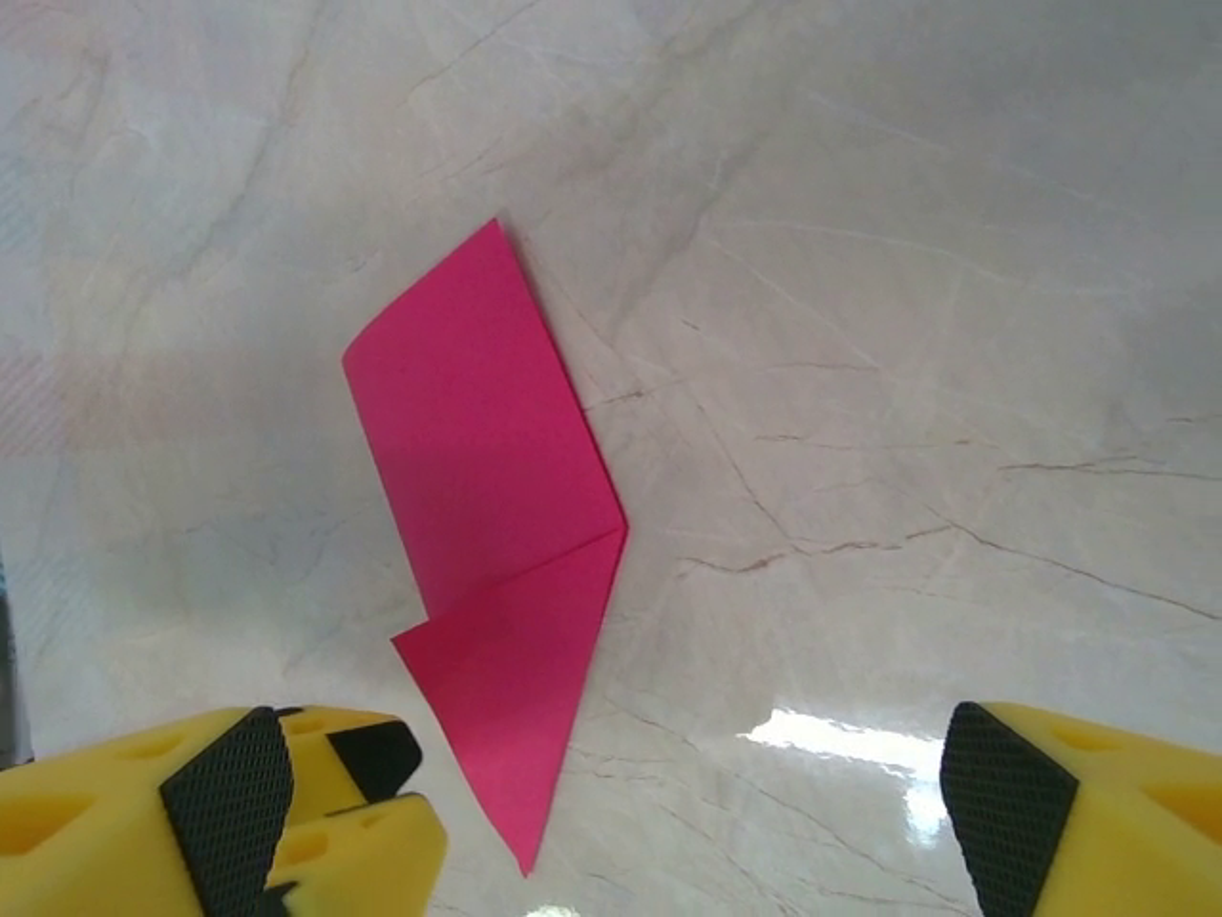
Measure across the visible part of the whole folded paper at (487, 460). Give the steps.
True size ≈ 17.7 cm
Opposite edges: (450, 255), (550, 804)
Size in pixels = √((550 - 450)² + (804 - 255)²) = 558 px
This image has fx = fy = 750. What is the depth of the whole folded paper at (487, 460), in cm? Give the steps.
Depth = focal length × true size / size in pixels = 750 × 17.7 / 558 = 23.8 cm
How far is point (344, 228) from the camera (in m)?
0.266
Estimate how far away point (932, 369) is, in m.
0.153
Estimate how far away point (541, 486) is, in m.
0.224
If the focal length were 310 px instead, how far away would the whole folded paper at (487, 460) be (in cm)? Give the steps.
Depth = focal length × true size / size in pixels = 310 × 17.7 / 558 = 9.8 cm
